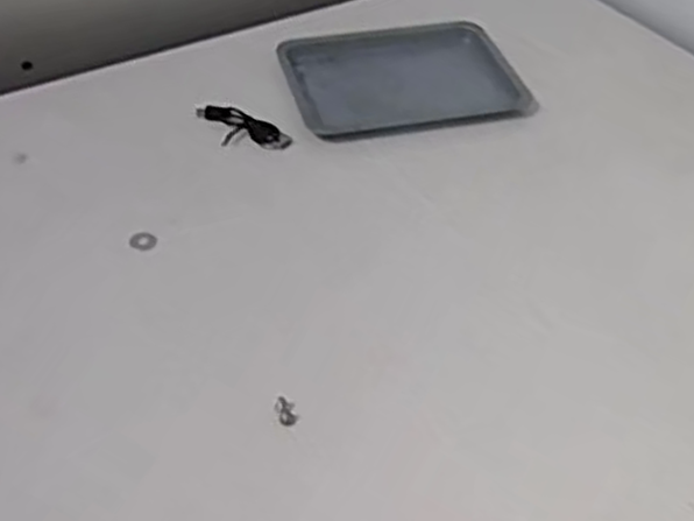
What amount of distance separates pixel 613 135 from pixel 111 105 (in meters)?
0.35

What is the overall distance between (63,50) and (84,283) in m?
0.28

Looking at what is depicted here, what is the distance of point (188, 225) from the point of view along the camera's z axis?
568 millimetres

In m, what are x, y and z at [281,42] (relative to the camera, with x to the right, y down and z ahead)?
(-0.049, -0.167, 0.708)

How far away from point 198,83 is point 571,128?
0.27 metres

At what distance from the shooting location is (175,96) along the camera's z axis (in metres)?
0.65

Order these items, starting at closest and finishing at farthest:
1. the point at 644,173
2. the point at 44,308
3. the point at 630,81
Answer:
1. the point at 44,308
2. the point at 644,173
3. the point at 630,81

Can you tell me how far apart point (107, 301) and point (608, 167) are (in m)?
0.33

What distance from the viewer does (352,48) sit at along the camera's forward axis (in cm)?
72.0

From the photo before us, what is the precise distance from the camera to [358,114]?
65.1cm

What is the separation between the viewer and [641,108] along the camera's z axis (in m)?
0.64

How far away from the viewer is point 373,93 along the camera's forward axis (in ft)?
2.21

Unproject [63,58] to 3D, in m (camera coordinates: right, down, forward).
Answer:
(-0.217, -0.155, 0.723)

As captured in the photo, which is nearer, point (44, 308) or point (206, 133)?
point (44, 308)

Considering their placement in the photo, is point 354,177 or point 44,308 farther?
point 354,177

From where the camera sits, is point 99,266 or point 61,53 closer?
point 99,266

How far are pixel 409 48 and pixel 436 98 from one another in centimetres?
7.7

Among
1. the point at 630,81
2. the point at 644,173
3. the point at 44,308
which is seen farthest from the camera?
the point at 630,81

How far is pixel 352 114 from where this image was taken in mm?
650

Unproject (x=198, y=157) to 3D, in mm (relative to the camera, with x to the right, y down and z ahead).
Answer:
(-97, -68, 611)

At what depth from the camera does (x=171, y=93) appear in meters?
0.65

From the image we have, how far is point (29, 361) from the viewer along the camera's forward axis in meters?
0.46

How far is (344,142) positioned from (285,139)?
40mm
